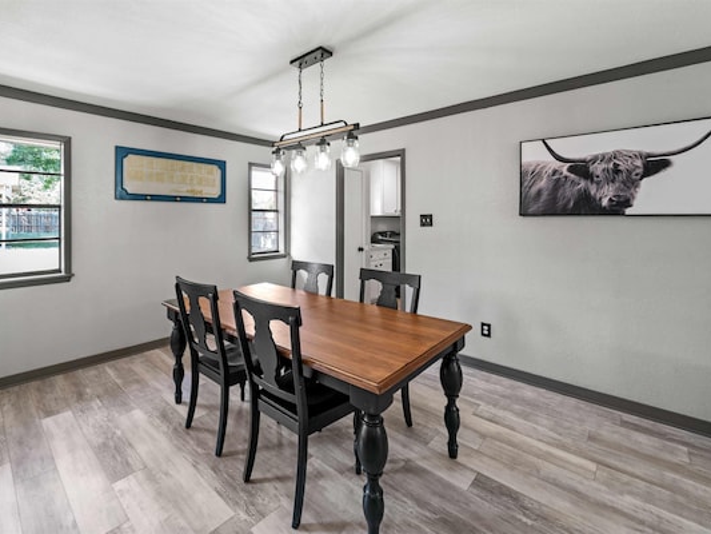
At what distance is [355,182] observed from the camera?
460 cm

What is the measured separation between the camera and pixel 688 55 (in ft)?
7.63

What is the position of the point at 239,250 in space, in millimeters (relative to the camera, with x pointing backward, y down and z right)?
(-4546, -205, -1440)

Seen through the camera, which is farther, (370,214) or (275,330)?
(370,214)

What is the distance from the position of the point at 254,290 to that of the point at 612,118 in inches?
120

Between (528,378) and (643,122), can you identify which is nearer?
(643,122)

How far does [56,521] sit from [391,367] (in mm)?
1679

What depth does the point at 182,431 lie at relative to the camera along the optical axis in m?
2.36

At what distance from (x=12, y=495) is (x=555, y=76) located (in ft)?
13.7

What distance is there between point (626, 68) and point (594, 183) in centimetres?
78

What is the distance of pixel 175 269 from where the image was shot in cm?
396

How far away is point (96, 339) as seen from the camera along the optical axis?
11.3 feet

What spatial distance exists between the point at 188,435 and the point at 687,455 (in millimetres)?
3006

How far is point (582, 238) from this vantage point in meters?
2.80

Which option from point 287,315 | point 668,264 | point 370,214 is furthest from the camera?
point 370,214

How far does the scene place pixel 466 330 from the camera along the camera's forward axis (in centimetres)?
207

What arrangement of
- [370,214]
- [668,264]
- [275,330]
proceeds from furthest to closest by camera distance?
[370,214] → [668,264] → [275,330]

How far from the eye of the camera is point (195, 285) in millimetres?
2098

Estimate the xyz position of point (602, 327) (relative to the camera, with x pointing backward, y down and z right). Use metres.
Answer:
(-2.75, 0.45, 1.84)

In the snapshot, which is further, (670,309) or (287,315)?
(670,309)

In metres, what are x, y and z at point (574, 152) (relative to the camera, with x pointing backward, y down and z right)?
(-2.76, -0.85, 1.64)

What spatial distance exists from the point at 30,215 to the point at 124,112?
4.04ft

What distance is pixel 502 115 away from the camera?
3117mm
